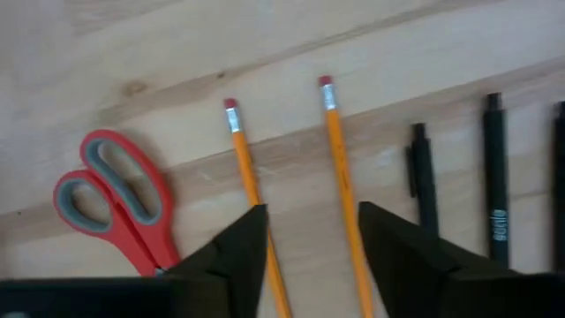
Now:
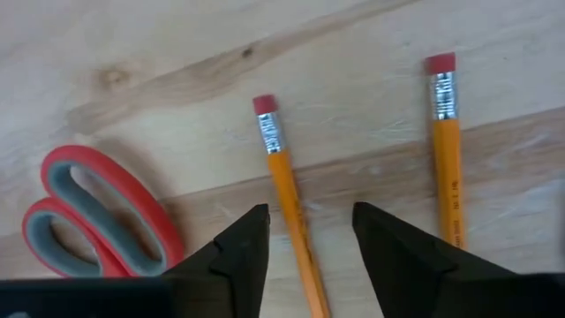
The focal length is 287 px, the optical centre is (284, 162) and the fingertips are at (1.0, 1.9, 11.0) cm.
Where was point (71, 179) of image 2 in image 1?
[97, 155]
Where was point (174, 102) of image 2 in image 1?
[174, 104]
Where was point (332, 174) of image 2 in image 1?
[272, 146]
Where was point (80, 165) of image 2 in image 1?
[107, 146]
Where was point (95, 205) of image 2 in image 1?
[113, 174]
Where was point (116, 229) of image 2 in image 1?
[128, 192]
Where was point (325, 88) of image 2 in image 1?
[265, 95]
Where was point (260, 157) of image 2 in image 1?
[227, 137]
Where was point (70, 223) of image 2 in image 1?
[92, 186]
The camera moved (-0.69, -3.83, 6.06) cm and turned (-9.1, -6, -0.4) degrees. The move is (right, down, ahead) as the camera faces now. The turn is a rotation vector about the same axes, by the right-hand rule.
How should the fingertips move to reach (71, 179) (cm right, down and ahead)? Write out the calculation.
Same point in image 1: (97, 155)
Lens distortion: small
With the camera's turn undone = (97, 155) rotated by (9.1, 6, 0.4) degrees = (135, 109)
Disparity in y = 109 - 179 = -70 px
Pixels from centre = 109 - 162 = -53 px
Depth = (focal length * move down - pixels from centre * move ahead) / disparity = (287 * (-3.83) - (-53) * 6.06) / (-70) = (-1099.21 - (-321.18)) / (-70) = -778.03 / (-70) = 11.1 cm
Right of the camera ~ -8.4 cm
Down from the camera ~ 0.7 cm
From the fingertips = (right, down, depth) - fingertips = (-8.4, 0.7, 11.1) - (1.0, 1.9, 11.0) = (-9.4, -1.2, 0.1) cm
Between the fingers? no
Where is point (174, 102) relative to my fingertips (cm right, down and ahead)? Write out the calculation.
Same point in image 1: (174, 104)
Lens distortion: small
With the camera's turn undone = (174, 104) rotated by (9.1, 6, 0.4) degrees = (204, 57)
Disparity in y = 57 - 102 = -45 px
Pixels from centre = 57 - 162 = -105 px
Depth = (focal length * move down - pixels from centre * move ahead) / disparity = (287 * (-3.83) - (-105) * 6.06) / (-45) = (-1099.21 - (-636.3)) / (-45) = -462.91 / (-45) = 10.3 cm
Right of the camera = (x - centre x) * depth / focal length = (174 - 284) * 10.3 / 287 = -3.9 cm
Down from the camera = (y - centre y) * depth / focal length = (102 - 162) * 10.3 / 287 = -2.2 cm
From the fingertips = (right, down, depth) - fingertips = (-3.9, -2.2, 10.3) - (1.0, 1.9, 11.0) = (-4.9, -4.1, -0.7) cm
Between the fingers? no
